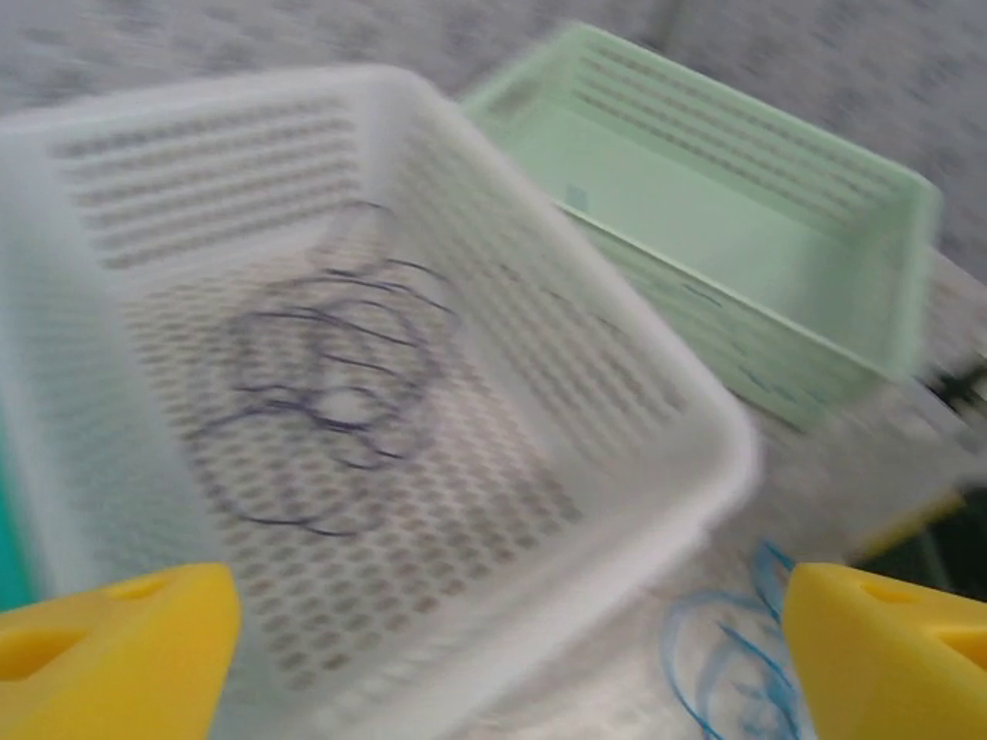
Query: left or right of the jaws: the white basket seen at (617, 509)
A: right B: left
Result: A
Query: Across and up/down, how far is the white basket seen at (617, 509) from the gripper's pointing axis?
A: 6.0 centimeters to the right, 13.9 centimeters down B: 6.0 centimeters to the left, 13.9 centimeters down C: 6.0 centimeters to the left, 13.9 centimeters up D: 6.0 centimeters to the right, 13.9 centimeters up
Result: A
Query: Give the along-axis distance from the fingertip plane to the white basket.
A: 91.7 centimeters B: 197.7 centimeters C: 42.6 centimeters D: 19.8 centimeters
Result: D
